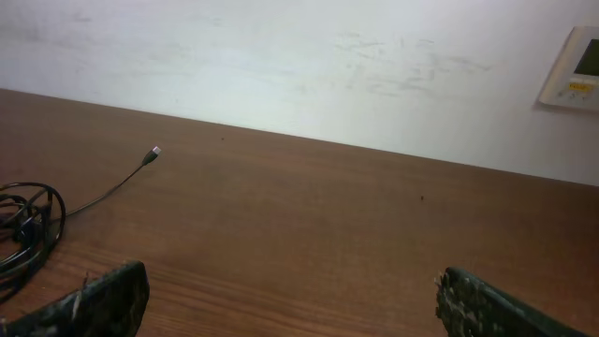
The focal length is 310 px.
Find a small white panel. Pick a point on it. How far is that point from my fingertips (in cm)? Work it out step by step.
Where the fingertips would meet: pixel (296, 279), depth ~ 9.5 cm
Small white panel: pixel (573, 67), depth ~ 50.0 cm
Ahead = object depth - fingertip depth = 50.0 - 9.5 = 40.5 cm
Right of the fingertips ~ 45.9 cm
Down from the fingertips ~ -20.0 cm
Total distance = sqrt(ahead**2 + right**2 + down**2) = sqrt(40.5**2 + 45.9**2 + (-20.0)**2) = 64.4 cm
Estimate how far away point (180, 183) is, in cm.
43.4
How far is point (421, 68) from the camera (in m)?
0.545
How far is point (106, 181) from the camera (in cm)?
42.1
